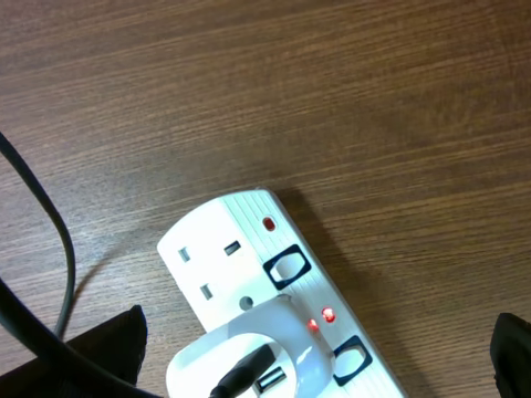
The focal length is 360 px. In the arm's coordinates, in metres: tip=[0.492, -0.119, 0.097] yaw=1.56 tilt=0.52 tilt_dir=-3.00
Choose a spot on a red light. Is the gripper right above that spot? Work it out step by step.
Red light: at (329, 314)
Spot straight below the gripper: (334, 281)
Gap right in the image ≈ -0.003 m
Gap up in the image ≈ -0.015 m
Image right, in the arm's axes = (cos(yaw), sin(yaw)) = (cos(1.56), sin(1.56)) = (0.011, 1.000)
Image up, in the arm's axes = (-sin(yaw), cos(yaw)) = (-1.000, 0.011)
Move = gap right × image right + gap up × image up = -0.003 × (0.011, 1.000) + (-0.015) × (-1.000, 0.011) = (0.015, -0.003) m
Target = tip + move = (0.492, -0.119) + (0.015, -0.003) = (0.507, -0.122) m
Distance to move = √(0.015² + (-0.003)²) = 0.015 m
Lined up (within 0.02 m)? 0.015 < 0.02, so yes
